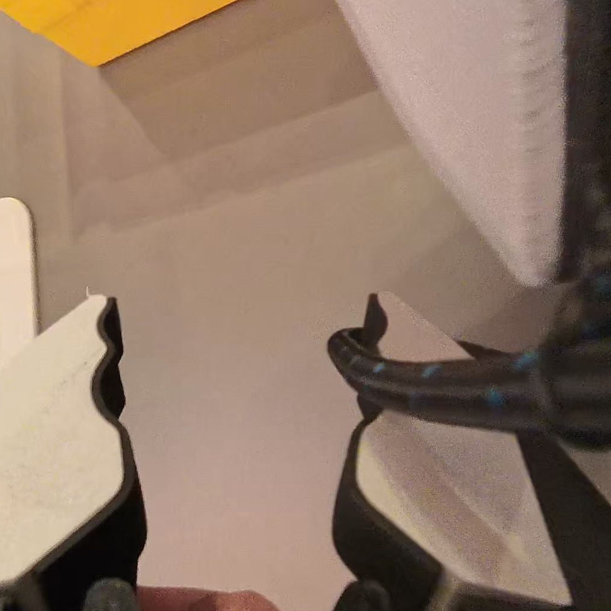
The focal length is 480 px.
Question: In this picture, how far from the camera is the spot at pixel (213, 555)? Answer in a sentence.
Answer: The spot at pixel (213, 555) lies at roughly 10.6 inches from the camera.

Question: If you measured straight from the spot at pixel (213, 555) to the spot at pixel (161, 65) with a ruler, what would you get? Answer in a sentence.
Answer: In the real scene, the spot at pixel (213, 555) and the spot at pixel (161, 65) are separated by 12.6 inches, point to point.

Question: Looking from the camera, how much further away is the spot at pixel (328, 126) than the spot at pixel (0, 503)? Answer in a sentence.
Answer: The front-to-back separation from the spot at pixel (0, 503) back to the spot at pixel (328, 126) is 8.9 inches.

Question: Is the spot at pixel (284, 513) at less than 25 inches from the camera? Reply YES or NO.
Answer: YES

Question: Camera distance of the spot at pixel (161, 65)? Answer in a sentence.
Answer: The distance from the camera to the spot at pixel (161, 65) is 13.0 inches.

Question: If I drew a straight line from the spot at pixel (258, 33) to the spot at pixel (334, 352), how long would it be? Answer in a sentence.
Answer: The real-world distance between the spot at pixel (258, 33) and the spot at pixel (334, 352) is approximately 11.3 inches.

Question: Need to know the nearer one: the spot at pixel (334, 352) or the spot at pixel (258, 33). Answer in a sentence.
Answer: The nearer to the camera, of the spot at pixel (334, 352) and the spot at pixel (258, 33), is the spot at pixel (334, 352).

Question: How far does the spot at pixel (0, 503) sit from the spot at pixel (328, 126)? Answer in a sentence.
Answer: The segment joining the spot at pixel (328, 126) and the spot at pixel (0, 503) has a length of 10.5 inches.

